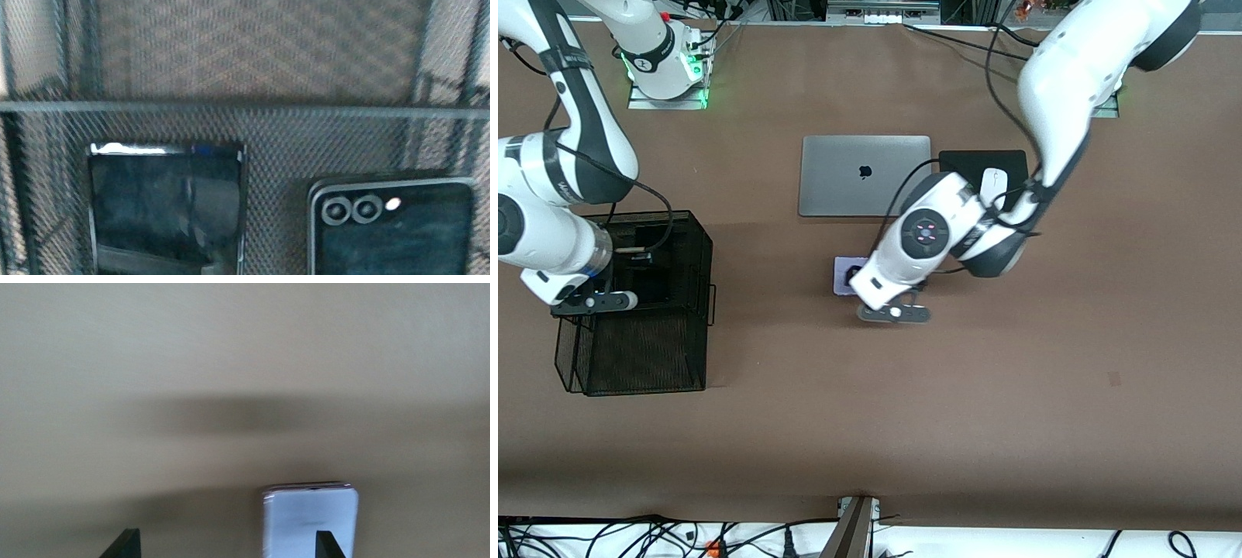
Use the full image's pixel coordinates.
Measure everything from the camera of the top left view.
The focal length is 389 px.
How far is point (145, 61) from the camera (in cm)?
28.7
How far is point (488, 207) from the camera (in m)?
0.192
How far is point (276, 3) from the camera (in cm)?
27.1
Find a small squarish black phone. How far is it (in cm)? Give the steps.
Position in the image: (392, 254)
Edges: (308, 262), (468, 262)
Size in pixels = 468 − 308 = 160 px
Physical size ≈ 7.8 cm
Depth = focal length × physical size / size in pixels = 389 × 7.8 / 160 = 19.0 cm
